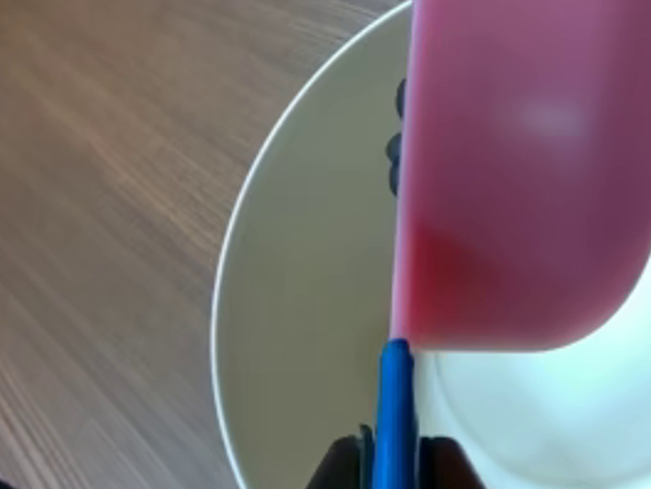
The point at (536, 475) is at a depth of 9.6 inches.
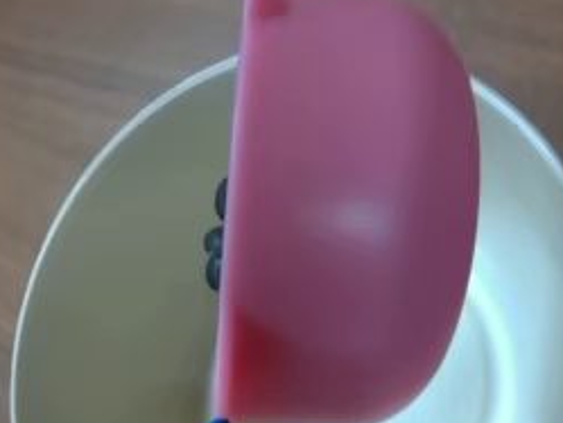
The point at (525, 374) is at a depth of 9.1 inches.
